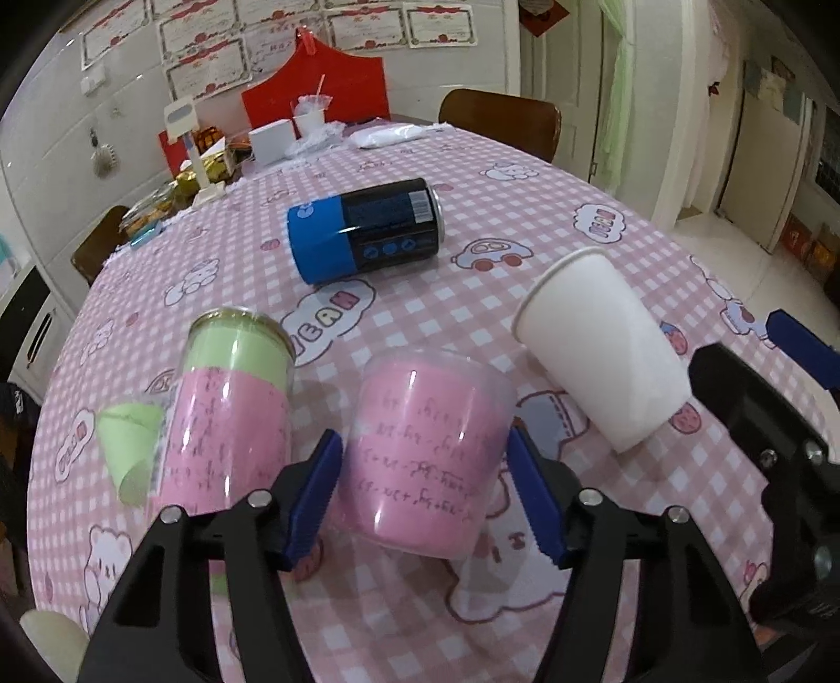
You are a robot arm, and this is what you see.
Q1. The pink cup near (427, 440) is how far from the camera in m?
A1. Approximately 0.104 m.

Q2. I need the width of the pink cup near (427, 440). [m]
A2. It's about 0.056 m across.

